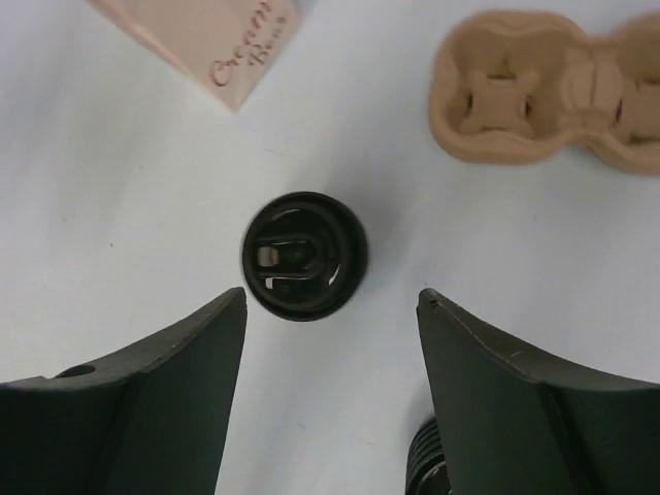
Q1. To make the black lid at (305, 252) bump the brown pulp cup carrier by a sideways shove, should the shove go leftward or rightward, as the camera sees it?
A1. rightward

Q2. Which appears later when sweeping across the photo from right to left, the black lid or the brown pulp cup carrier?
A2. the black lid

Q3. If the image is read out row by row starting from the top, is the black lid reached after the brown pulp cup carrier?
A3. yes

